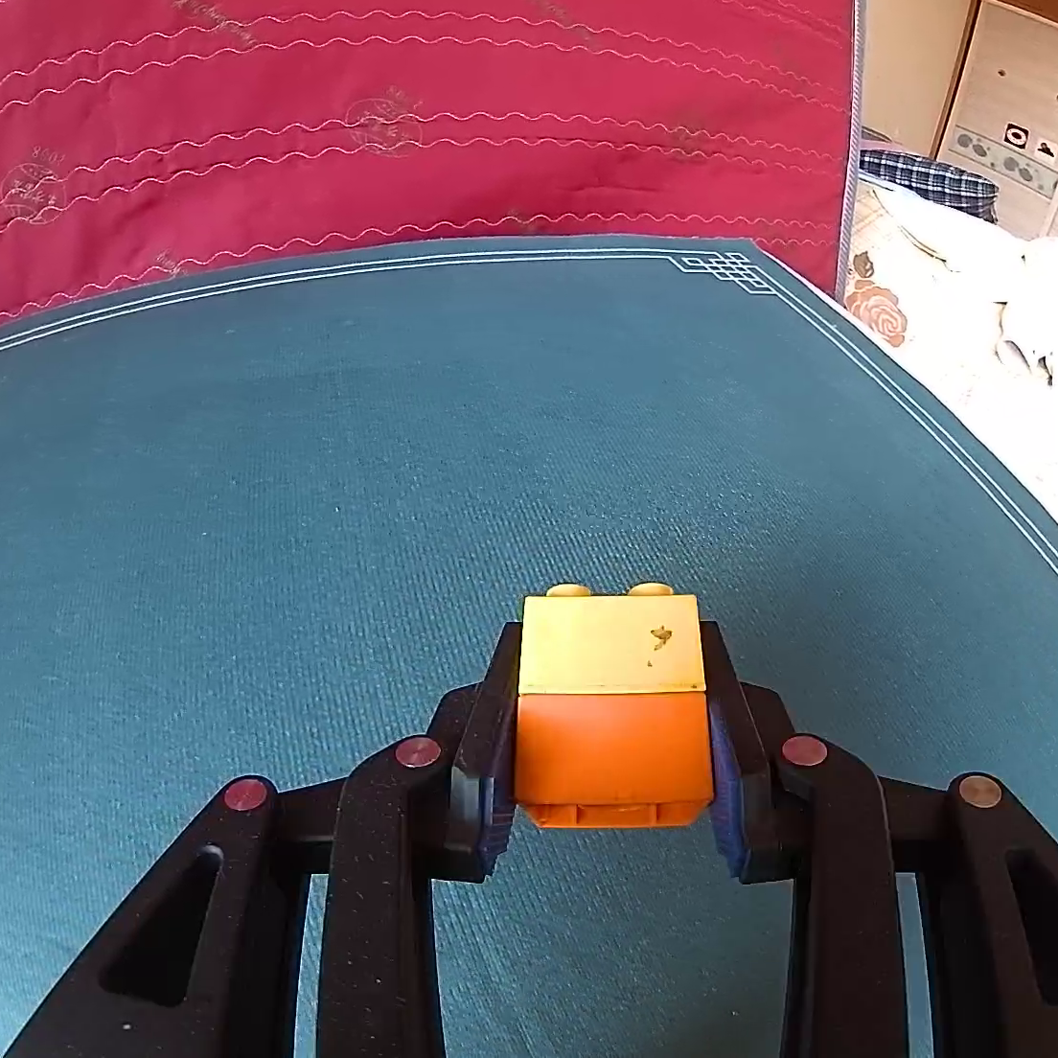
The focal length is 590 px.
Would you say the yellow-and-orange toy block is wider than 0.5 inches?
Yep.
Not the pixel distance, the real one: how far is the yellow-and-orange toy block near (x=609, y=688) from the red quilted mattress near (x=518, y=34)? Answer in inches. No need to be exact. Just the number.
22
I'm trying to figure out if the yellow-and-orange toy block or the red quilted mattress is closer to the camera. Which?
yellow-and-orange toy block
